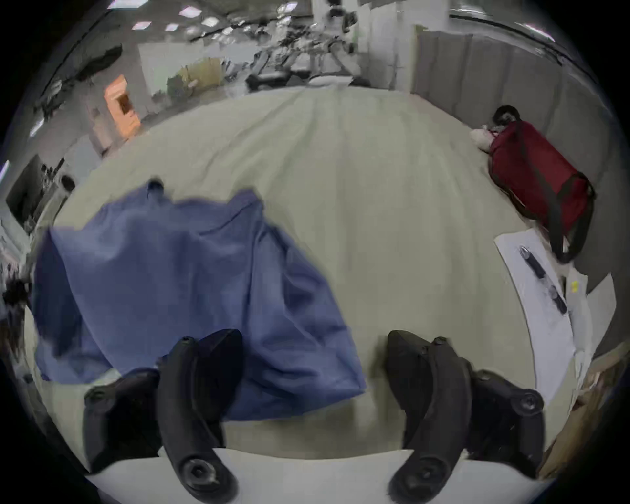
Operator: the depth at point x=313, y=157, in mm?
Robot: It's roughly 194 millimetres from the lens.
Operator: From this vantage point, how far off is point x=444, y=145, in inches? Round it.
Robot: It's about 9 inches away.
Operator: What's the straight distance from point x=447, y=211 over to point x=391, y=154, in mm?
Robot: My estimate is 104 millimetres.
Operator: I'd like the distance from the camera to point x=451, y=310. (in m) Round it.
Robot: Maybe 0.11 metres.
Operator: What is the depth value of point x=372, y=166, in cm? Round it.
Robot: Somewhere near 18 centimetres.
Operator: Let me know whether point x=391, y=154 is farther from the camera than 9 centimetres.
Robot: Yes
